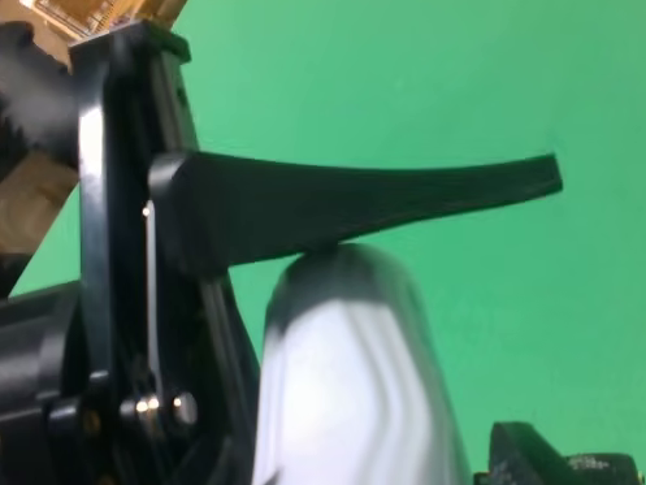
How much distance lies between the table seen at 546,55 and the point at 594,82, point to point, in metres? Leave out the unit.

0.037

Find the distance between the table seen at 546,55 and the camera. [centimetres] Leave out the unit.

41.1

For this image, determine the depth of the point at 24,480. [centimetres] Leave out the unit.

13.0

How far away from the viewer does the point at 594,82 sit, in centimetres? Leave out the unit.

38.4

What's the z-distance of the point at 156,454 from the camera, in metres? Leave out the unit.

0.138

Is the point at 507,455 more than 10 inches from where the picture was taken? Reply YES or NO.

NO

